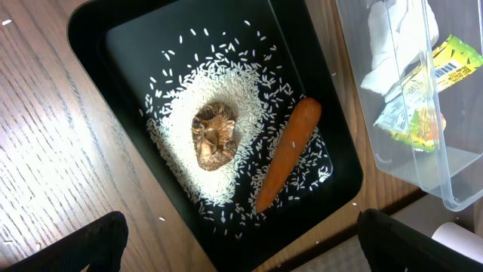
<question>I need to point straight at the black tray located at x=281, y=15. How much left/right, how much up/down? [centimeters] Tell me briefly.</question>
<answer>Roughly 3.8 centimetres to the right and 7.3 centimetres up.</answer>
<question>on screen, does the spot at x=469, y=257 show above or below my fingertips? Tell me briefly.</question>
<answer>In the picture, the spot at x=469, y=257 is below the fingertips.</answer>
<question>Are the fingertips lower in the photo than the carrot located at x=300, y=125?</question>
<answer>Yes.</answer>
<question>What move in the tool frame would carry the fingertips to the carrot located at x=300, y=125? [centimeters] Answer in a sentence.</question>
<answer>The hand-frame displacement from the fingertips to the carrot located at x=300, y=125 is 6.0 centimetres to the right, 2.9 centimetres down and 16.1 centimetres forward.</answer>
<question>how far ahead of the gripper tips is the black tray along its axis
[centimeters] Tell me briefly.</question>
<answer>Approximately 20.2 centimetres.</answer>
